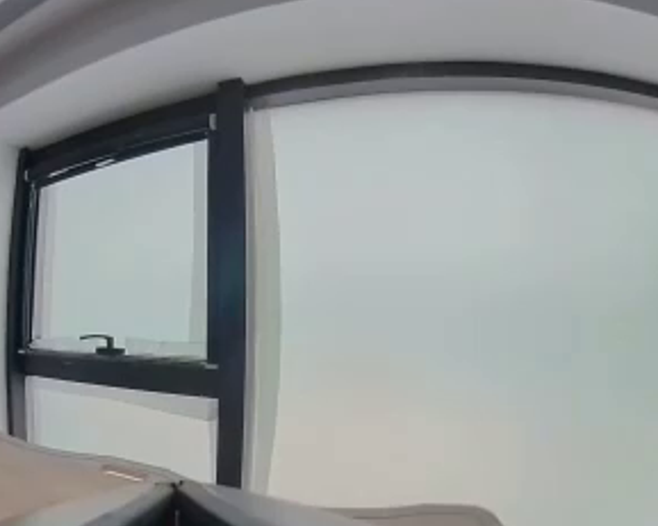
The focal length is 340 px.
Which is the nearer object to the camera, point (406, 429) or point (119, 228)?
point (406, 429)

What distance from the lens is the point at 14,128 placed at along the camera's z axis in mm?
901

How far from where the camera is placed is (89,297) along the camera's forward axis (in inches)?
39.66

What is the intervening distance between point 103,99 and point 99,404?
1078 millimetres

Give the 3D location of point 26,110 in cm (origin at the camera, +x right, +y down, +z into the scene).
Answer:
(-95.9, -59.1, 83.6)

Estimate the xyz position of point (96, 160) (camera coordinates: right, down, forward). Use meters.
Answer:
(-0.794, -0.410, 1.039)

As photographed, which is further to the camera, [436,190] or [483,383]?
[436,190]

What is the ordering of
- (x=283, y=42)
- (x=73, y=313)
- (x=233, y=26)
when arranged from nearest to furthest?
(x=233, y=26) → (x=283, y=42) → (x=73, y=313)

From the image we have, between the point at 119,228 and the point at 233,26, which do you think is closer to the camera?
the point at 233,26

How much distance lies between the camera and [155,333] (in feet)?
3.241

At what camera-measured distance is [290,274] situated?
1.006 m

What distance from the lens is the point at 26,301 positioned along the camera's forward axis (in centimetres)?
95.4

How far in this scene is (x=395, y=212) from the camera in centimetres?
102.5

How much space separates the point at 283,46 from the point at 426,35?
38.9cm

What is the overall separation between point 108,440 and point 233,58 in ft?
4.302

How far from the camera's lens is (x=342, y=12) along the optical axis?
825mm

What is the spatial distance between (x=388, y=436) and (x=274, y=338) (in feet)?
1.364

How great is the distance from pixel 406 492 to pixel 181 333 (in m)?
0.817

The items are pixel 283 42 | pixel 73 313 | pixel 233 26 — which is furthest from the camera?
pixel 73 313

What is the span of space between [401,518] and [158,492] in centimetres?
58.2

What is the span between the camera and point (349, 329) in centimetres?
97.3

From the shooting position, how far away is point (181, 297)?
100.2cm

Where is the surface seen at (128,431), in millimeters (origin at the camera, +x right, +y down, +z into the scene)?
(-625, 565, 912)
